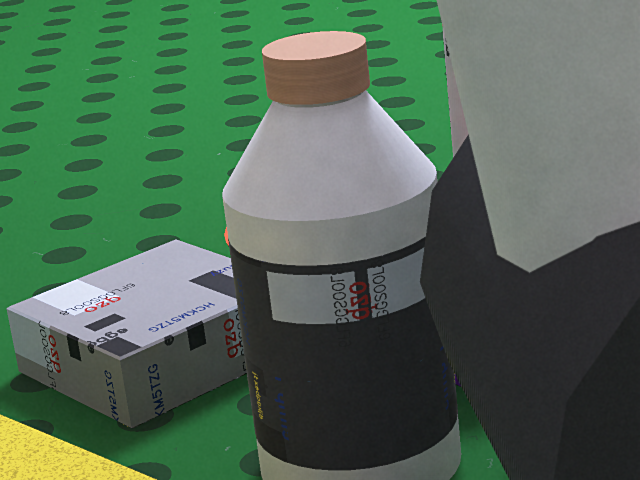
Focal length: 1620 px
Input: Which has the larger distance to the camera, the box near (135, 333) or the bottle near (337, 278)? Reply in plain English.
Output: Of the box near (135, 333) and the bottle near (337, 278), the one sitting further away is the box.
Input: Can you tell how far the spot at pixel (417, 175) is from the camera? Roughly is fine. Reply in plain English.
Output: Along the camera's viewing axis, the spot at pixel (417, 175) is 465 millimetres out.
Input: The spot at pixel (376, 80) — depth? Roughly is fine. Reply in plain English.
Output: The z-distance from the camera to the spot at pixel (376, 80) is 913 millimetres.
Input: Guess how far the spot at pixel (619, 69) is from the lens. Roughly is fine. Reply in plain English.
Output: Seen from the camera, the spot at pixel (619, 69) lies at a depth of 266 millimetres.
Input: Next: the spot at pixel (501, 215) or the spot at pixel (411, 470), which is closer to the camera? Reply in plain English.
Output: In the comparison between the spot at pixel (501, 215) and the spot at pixel (411, 470), the closer to the camera is the spot at pixel (501, 215).
